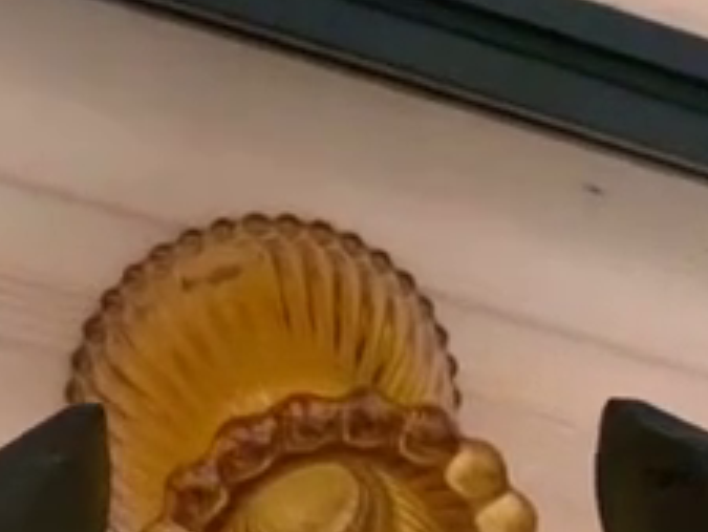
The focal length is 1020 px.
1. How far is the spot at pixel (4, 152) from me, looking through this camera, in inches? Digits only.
6.8
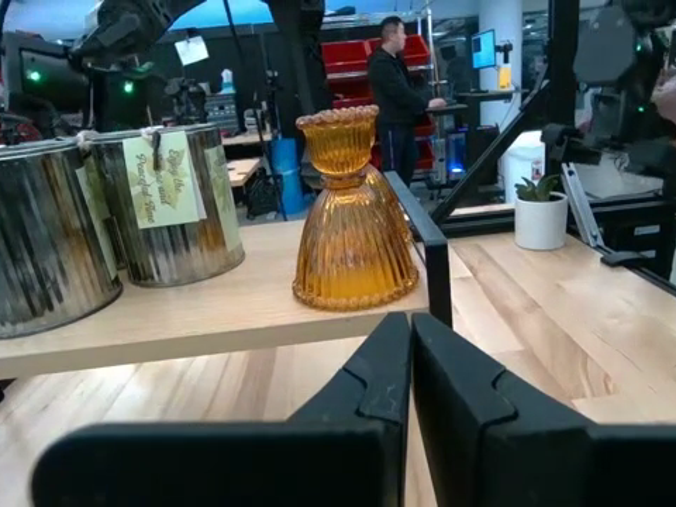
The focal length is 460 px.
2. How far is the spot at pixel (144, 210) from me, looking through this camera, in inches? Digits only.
10.4
